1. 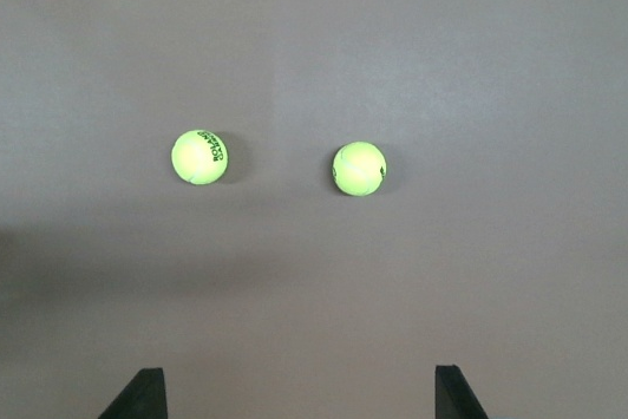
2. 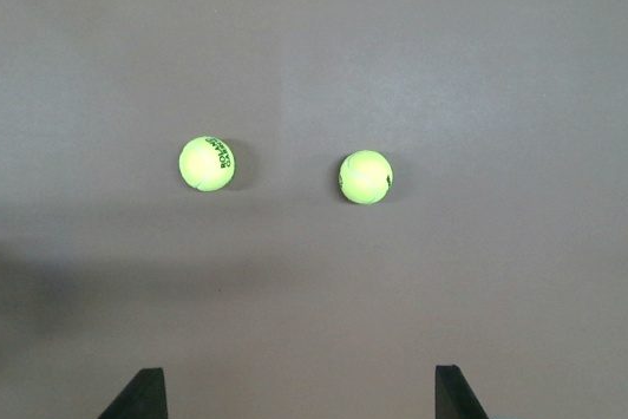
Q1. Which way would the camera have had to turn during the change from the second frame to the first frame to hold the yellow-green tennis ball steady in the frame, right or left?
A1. left

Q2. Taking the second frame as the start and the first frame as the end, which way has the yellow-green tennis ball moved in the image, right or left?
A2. left

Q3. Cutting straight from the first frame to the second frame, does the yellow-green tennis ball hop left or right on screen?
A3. right

